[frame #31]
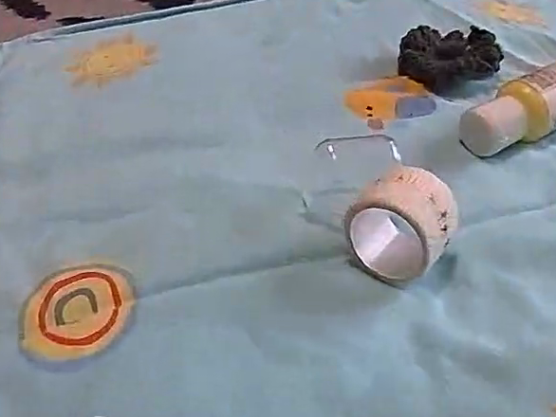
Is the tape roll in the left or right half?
Right

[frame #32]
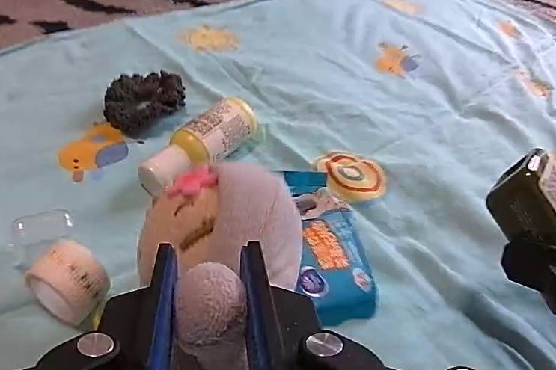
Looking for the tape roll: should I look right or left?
Left

